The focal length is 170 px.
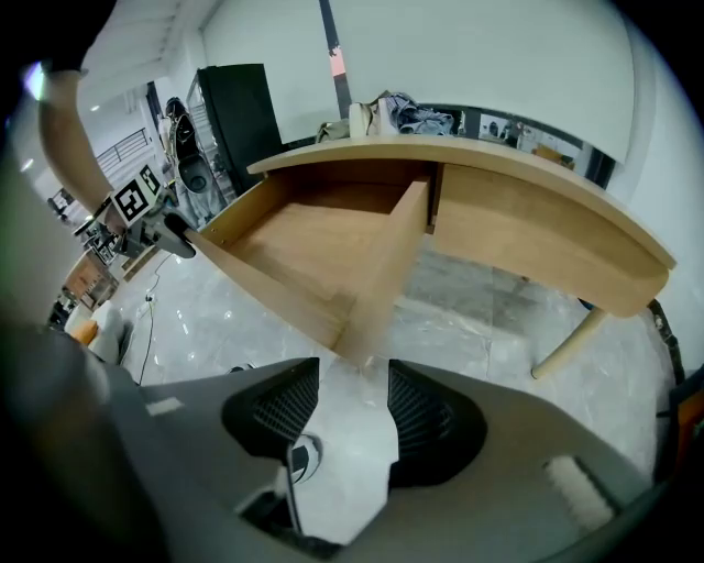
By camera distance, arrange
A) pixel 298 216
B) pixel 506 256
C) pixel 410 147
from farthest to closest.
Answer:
1. pixel 298 216
2. pixel 506 256
3. pixel 410 147

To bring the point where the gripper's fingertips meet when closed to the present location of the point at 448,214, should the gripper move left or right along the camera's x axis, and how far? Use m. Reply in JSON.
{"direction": "right", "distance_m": 0.118}

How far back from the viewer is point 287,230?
0.881 feet

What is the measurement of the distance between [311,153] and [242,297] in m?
0.667

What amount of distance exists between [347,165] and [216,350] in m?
0.723

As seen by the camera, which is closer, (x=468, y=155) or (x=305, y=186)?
(x=468, y=155)

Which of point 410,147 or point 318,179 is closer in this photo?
point 410,147

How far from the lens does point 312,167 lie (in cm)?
34.2

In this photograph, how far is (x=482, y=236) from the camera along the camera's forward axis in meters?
0.167

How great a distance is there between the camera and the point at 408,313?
0.494 meters

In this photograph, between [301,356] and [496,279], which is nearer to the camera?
[301,356]

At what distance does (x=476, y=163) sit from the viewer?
4.38 inches

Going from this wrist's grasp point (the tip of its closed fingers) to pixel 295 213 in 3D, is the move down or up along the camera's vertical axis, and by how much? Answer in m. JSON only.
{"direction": "up", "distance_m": 0.175}

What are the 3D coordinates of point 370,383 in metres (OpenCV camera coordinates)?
(0.039, 0.266, 0.373)

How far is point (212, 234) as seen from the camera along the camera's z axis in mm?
251

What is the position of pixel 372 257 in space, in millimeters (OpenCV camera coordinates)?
(13, -14, 114)

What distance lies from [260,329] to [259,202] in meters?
0.421

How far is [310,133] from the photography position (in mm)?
1050

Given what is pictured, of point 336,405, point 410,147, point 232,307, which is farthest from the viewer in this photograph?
point 232,307

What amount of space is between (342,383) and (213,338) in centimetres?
53.6

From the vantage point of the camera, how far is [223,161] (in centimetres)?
62.6

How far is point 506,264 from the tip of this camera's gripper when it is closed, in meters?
0.224

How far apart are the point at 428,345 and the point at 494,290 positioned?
13.31 inches

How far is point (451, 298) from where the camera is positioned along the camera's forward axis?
50.4 cm

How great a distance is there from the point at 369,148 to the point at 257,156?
99.1 centimetres

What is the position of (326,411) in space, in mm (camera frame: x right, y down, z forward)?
(-69, 329, 336)

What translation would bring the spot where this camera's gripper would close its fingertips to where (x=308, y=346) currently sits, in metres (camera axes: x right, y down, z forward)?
(-0.129, 0.154, 0.355)
